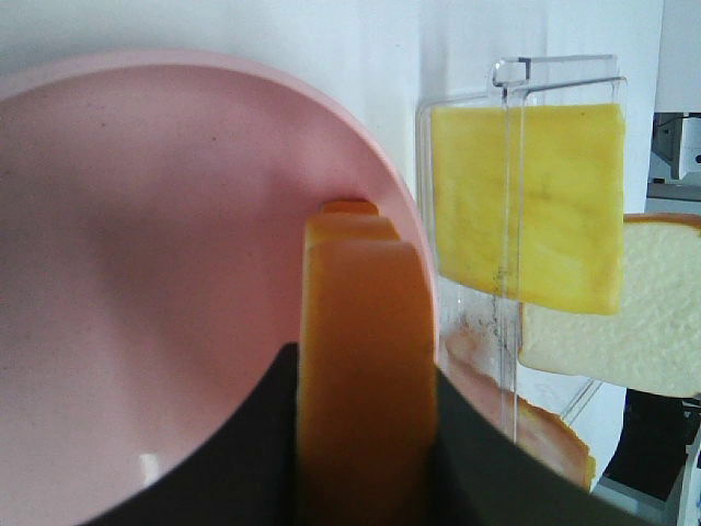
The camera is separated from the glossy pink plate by 5.8 inches.
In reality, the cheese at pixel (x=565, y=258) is 3.1 inches wide.
